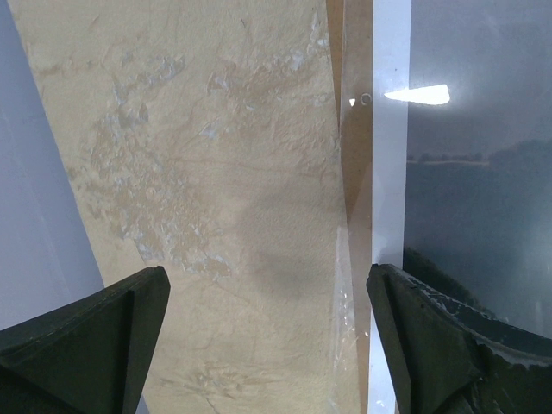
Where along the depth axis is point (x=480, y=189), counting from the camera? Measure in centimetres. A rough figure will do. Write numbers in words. Twelve centimetres.
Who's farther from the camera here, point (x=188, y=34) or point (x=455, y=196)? Point (x=188, y=34).
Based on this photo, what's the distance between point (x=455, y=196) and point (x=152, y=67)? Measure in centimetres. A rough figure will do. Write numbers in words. Fifteen centimetres.
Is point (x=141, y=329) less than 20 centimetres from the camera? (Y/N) Y.
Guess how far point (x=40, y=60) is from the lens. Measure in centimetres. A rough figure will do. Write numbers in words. Twenty-three centimetres.
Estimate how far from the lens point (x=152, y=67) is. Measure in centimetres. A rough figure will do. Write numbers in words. Eighteen centimetres.
